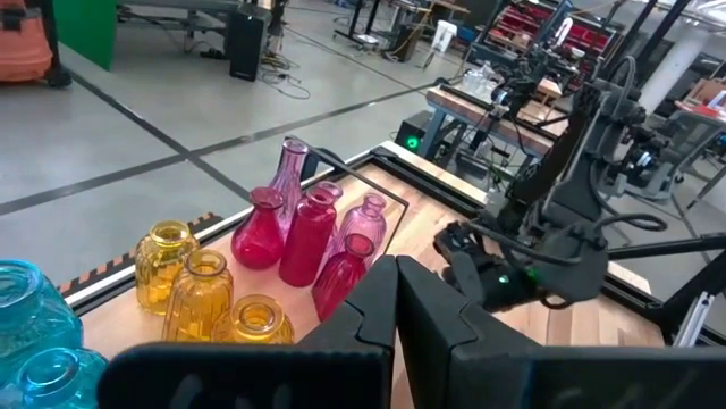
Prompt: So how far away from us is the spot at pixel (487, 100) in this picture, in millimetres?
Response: About 1919 mm

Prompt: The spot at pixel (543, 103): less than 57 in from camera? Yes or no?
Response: No

